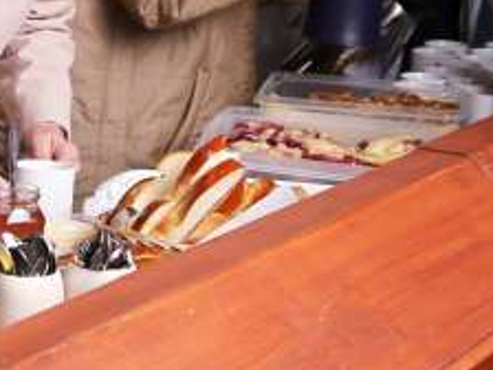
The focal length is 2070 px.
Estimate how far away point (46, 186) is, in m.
2.424
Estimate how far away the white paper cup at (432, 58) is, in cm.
368.0
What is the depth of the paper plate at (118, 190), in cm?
269.9
